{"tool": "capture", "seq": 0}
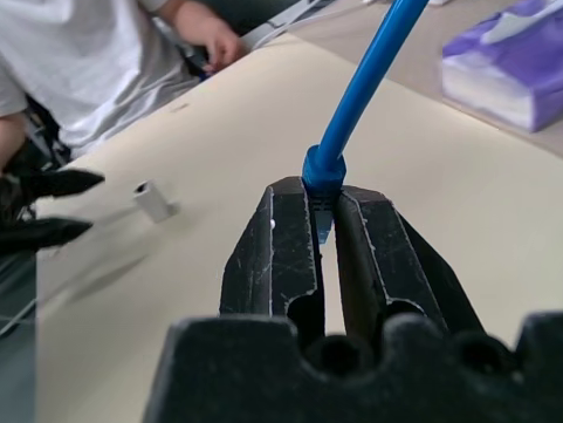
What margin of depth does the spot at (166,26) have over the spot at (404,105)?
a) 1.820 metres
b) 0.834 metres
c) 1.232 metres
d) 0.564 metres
d) 0.564 metres
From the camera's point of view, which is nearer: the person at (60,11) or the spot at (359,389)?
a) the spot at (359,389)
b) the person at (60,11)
a) the spot at (359,389)
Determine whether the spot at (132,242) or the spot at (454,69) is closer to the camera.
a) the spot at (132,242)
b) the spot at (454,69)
b) the spot at (454,69)
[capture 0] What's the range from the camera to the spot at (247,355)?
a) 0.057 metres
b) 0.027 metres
a) 0.057 metres
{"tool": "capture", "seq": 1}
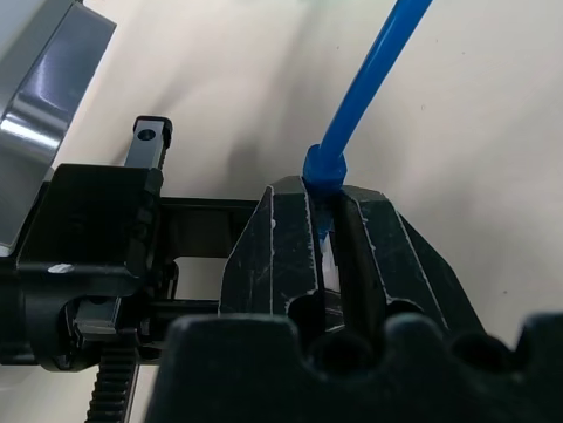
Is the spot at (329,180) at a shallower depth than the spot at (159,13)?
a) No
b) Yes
b) Yes
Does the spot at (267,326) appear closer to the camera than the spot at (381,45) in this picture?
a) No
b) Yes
b) Yes
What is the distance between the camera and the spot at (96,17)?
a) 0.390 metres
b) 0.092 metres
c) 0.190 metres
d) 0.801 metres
b) 0.092 metres
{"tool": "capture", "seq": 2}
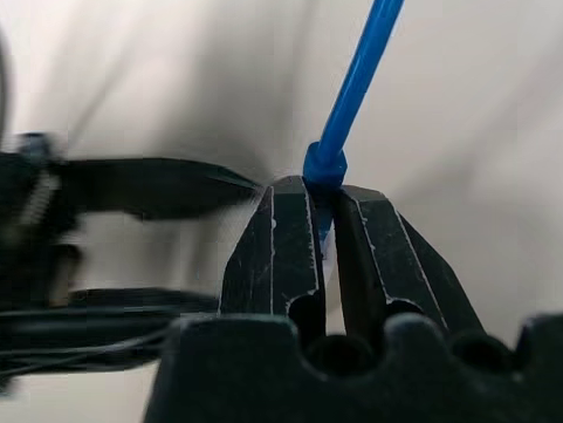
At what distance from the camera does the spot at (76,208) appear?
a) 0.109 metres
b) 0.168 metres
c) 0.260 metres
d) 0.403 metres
b) 0.168 metres
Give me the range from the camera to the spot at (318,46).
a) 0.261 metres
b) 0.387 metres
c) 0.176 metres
c) 0.176 metres
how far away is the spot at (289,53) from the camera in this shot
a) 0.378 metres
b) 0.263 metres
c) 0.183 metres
c) 0.183 metres
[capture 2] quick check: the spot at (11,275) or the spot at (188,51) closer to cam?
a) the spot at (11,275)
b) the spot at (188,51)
a) the spot at (11,275)
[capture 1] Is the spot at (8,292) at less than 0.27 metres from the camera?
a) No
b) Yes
b) Yes
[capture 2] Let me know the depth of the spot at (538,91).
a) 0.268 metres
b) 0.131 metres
b) 0.131 metres
